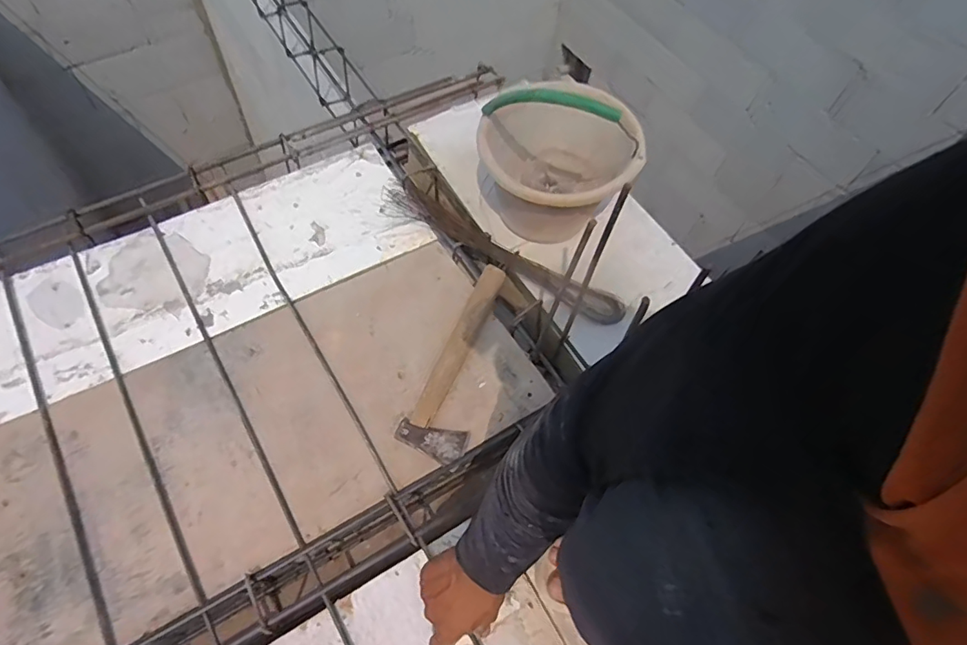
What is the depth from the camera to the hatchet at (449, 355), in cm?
76.7
